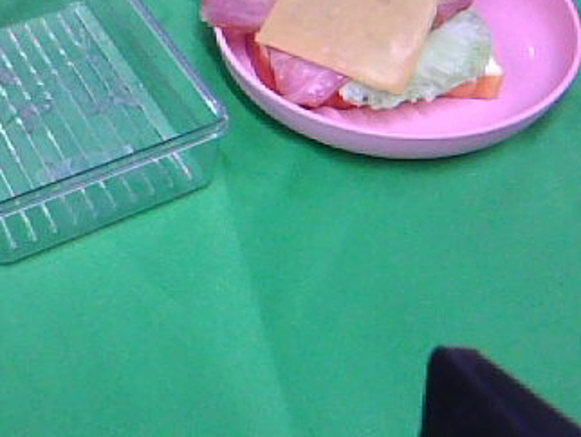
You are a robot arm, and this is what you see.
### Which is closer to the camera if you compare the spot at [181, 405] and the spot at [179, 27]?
the spot at [181, 405]

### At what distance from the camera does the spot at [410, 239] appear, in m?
0.456 m

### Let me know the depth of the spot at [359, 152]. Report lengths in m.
0.489 m

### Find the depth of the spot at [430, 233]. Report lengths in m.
0.460 m

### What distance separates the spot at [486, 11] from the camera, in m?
0.566 m

